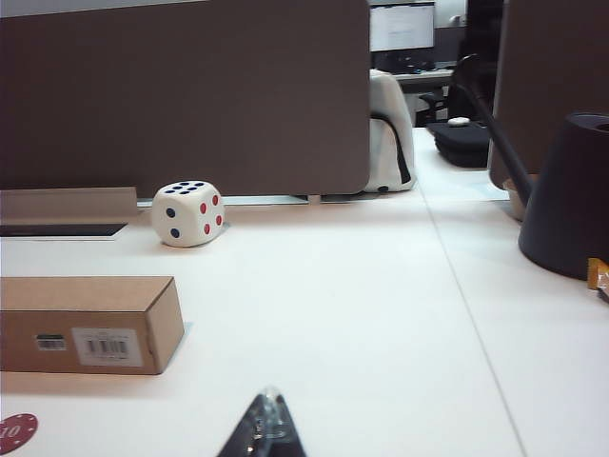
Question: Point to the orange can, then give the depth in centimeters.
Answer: I don't see the orange can anywhere in the frame.

Question: is there a dark watering can here
Answer: Yes.

Question: Need depth of the red chip from the camera. (Unit: centimeters) No need to be exact.
Answer: About 34 centimetres from the camera.

